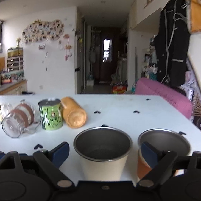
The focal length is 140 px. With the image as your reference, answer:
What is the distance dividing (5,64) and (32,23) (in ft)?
3.542

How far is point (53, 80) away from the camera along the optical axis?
8.810ft

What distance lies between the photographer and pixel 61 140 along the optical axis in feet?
1.176

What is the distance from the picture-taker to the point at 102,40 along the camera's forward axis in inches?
169.95

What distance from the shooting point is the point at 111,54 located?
14.688 feet

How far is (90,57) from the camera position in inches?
165.17

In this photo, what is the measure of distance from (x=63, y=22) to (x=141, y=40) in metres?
1.513

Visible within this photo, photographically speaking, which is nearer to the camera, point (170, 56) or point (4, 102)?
point (4, 102)

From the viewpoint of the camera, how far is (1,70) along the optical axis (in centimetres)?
239.8

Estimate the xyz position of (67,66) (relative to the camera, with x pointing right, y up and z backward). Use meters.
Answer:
(-0.639, 0.659, -2.594)

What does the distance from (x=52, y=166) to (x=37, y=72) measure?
9.605 ft

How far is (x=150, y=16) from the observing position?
1283 mm

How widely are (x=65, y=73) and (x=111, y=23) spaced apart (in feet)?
7.332

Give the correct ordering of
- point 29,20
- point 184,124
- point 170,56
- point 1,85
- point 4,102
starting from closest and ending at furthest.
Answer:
point 184,124 < point 4,102 < point 170,56 < point 1,85 < point 29,20

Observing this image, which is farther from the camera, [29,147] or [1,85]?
[1,85]

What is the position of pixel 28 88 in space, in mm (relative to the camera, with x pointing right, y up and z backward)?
(-1574, 282, -2731)

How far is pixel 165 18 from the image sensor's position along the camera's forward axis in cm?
86.3
